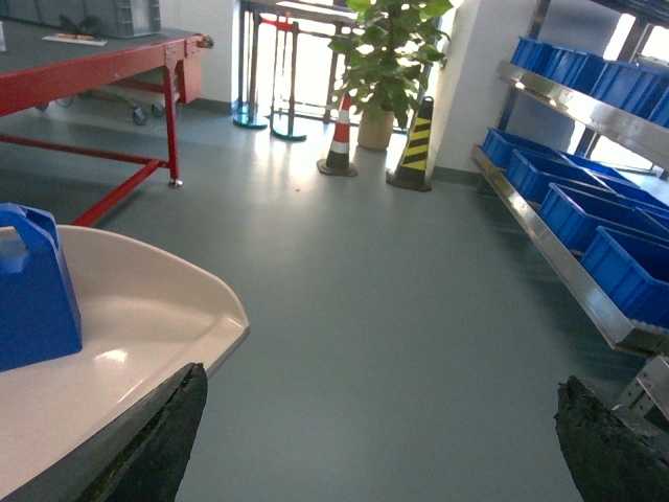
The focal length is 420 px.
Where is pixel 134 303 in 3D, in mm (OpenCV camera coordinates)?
(-150, 32, 299)

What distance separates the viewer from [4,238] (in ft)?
0.753

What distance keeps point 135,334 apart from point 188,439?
21.8cm

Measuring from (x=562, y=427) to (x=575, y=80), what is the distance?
2352 millimetres

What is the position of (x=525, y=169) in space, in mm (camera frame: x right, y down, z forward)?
(1040, -508, 2376)

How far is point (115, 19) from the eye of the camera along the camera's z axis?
1.945 meters

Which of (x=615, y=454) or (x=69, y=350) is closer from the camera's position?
(x=615, y=454)

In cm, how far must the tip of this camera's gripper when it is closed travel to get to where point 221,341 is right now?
19.9

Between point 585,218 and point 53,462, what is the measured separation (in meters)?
1.998

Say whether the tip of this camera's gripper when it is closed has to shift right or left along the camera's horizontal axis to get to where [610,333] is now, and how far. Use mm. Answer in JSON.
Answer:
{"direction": "right", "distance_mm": 937}

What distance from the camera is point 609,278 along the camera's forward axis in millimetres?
1567

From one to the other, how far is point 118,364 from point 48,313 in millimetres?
50

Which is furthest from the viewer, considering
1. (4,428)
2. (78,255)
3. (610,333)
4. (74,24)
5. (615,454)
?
(74,24)

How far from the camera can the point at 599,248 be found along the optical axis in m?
1.663

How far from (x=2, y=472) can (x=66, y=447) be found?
0.026 metres

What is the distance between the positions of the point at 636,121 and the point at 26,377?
6.193ft

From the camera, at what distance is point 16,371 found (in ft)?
0.813

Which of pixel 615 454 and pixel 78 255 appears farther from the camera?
pixel 78 255

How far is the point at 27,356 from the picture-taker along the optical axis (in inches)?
9.82

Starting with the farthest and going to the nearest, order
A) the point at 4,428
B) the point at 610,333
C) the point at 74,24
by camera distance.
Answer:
the point at 74,24
the point at 610,333
the point at 4,428

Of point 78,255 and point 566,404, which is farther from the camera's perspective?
point 78,255

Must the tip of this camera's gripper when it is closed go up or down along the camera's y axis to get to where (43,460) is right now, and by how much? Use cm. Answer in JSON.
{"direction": "down", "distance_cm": 7.8}

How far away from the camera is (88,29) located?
195.2cm

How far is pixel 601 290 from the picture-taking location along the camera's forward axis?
1.559 meters

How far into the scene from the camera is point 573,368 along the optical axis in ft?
5.730

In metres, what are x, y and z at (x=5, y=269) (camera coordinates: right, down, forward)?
(-0.181, 0.006, 0.222)

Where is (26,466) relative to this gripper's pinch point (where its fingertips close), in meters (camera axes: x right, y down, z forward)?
(-0.164, 0.079, 0.102)
